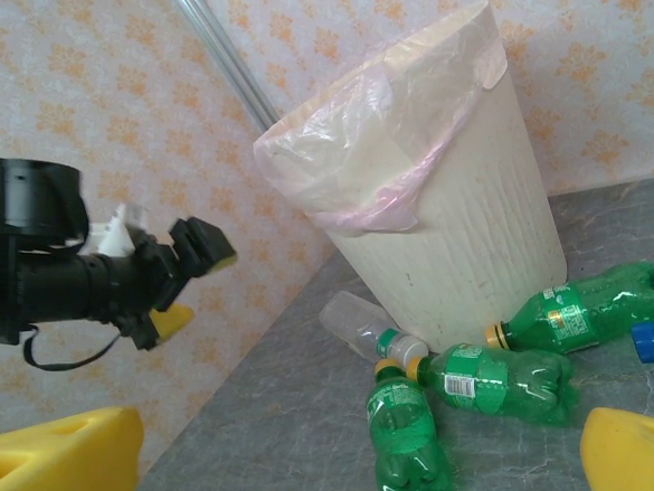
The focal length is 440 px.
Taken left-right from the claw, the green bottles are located 38 mm to the right.
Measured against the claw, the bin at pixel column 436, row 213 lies right.
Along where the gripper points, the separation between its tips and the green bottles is 195 mm.
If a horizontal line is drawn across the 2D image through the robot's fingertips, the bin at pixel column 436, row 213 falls above it.
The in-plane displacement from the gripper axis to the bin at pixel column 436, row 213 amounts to 64 mm to the right and 54 mm down.
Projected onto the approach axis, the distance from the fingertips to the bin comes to 295 mm.
